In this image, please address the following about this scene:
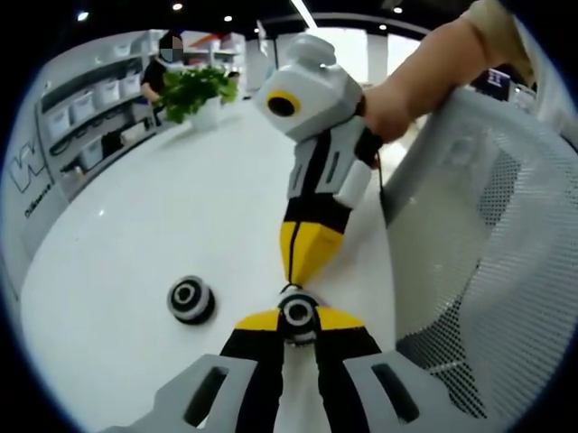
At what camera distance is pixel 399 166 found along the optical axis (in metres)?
0.226

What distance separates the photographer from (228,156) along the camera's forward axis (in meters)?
0.385

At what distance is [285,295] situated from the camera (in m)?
0.133

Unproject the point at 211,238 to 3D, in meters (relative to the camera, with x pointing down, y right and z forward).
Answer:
(0.020, -0.096, 0.205)

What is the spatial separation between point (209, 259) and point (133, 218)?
0.213m

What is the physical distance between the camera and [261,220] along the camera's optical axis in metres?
0.222

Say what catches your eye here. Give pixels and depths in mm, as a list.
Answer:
- wheel (298, 311): 126 mm

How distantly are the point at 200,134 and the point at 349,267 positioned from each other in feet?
2.307

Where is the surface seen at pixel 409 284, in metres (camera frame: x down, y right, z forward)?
(0.064, 0.116, 0.164)

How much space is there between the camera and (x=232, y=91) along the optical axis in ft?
1.928

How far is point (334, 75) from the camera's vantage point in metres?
0.109

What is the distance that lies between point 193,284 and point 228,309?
0.037 m

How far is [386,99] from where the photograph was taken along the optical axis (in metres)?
0.143

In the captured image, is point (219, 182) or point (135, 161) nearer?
point (219, 182)

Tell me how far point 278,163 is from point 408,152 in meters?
0.218

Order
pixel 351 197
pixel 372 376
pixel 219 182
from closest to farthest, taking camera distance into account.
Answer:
pixel 372 376 → pixel 351 197 → pixel 219 182

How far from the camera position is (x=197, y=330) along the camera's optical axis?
0.413 ft

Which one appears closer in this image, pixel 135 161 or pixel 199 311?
pixel 199 311
